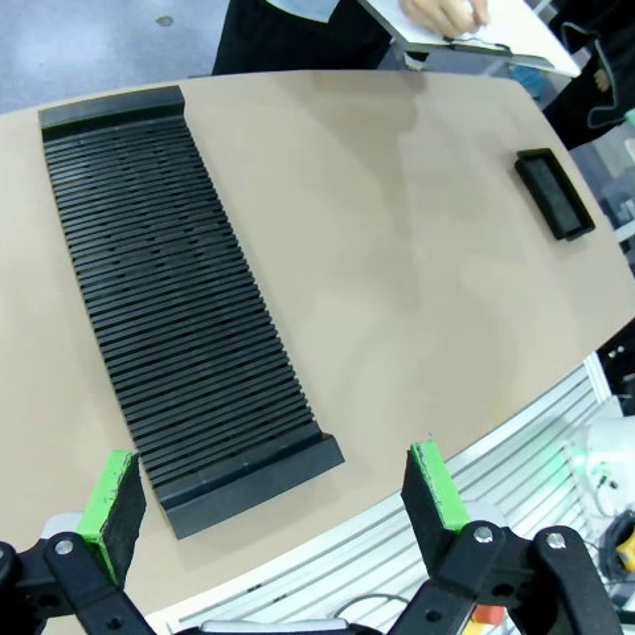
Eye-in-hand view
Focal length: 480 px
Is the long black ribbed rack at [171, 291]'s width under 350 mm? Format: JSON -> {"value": true}
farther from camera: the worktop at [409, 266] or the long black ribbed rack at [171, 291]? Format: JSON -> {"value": "worktop"}
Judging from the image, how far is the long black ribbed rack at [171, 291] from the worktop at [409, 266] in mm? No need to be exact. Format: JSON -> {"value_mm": 322}
